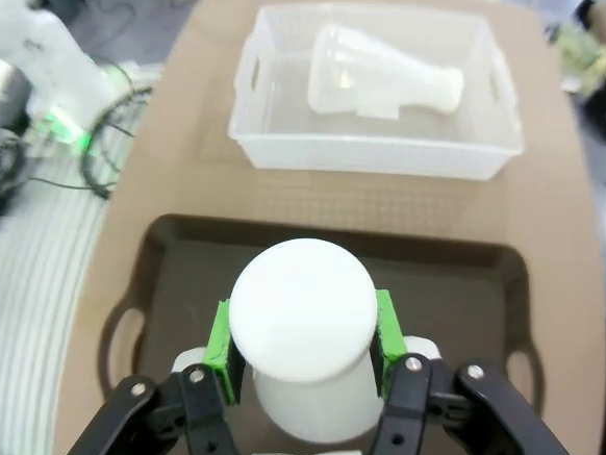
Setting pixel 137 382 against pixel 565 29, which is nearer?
pixel 137 382

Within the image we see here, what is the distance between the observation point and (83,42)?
195.4 cm

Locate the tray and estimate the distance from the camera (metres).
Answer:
(457, 286), 0.339 metres

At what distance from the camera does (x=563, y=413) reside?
28.0 centimetres

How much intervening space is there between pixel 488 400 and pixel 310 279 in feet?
0.233

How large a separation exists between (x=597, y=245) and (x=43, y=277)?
822 mm

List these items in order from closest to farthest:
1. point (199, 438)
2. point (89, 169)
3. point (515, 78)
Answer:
point (199, 438)
point (515, 78)
point (89, 169)

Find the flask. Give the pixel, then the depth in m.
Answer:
(301, 308), 0.125 m

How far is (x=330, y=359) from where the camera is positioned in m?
0.116

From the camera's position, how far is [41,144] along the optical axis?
0.610m

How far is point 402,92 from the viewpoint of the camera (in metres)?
0.395

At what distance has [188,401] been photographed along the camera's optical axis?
0.090m

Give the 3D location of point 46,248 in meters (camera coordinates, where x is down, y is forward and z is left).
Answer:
(0.036, 0.566, 0.460)

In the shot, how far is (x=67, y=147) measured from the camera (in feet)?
2.079

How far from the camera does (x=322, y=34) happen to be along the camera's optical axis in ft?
1.184

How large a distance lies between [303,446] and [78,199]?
565 mm

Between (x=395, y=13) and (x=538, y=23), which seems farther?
(x=538, y=23)

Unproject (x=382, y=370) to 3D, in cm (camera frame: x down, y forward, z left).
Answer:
(4.5, 11.2, -2.5)

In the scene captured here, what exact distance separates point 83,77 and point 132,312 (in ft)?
1.601
